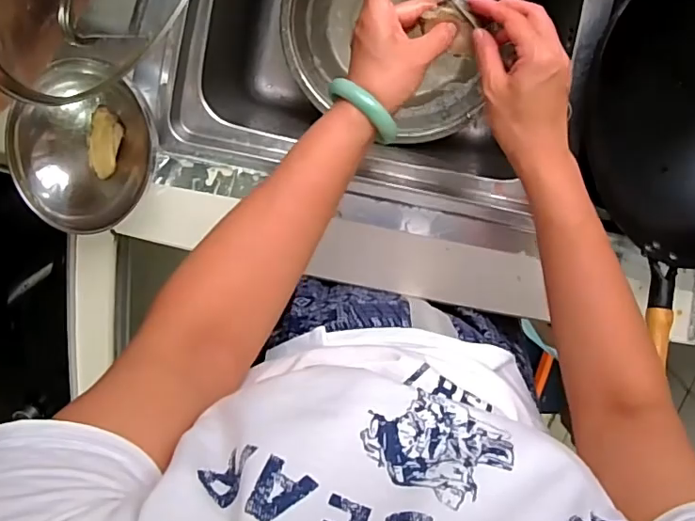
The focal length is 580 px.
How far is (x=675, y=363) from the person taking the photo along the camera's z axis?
1107 millimetres

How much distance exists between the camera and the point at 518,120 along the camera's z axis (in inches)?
16.15

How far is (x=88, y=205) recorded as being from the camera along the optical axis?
517 mm

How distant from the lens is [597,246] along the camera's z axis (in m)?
0.402

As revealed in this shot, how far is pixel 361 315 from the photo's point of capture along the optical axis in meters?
0.483

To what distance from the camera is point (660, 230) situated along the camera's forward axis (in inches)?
22.90

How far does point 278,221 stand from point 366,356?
0.112 meters

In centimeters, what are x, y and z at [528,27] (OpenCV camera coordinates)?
(13.8, -17.7, 40.1)

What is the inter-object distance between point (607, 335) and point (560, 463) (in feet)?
0.501

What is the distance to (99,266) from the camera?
2.077 ft

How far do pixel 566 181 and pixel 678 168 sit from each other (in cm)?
29.0

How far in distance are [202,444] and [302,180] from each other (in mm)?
211

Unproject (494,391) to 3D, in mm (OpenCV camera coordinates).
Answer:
(102, 93, 389)

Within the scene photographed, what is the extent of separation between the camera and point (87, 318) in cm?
66.0

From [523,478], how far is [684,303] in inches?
19.00

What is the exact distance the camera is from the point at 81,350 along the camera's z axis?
0.669 metres

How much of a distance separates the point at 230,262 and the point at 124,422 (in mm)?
145

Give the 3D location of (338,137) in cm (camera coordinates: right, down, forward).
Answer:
(-0.7, -9.0, 41.6)
